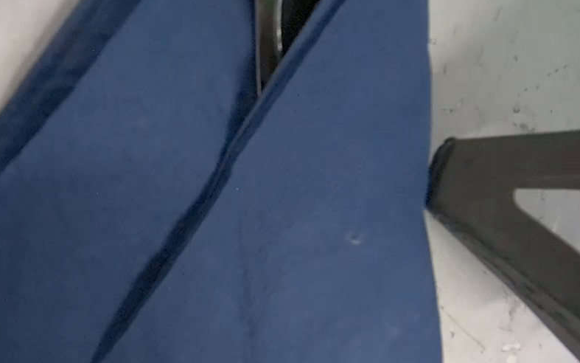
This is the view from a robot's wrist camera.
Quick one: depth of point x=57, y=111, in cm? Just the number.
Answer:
7.5
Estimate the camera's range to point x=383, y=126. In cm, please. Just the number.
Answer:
12.1
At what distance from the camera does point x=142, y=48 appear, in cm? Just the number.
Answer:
8.5
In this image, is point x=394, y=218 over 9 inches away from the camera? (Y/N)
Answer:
N
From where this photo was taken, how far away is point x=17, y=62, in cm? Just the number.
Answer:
7.5
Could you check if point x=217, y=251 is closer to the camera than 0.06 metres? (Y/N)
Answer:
N
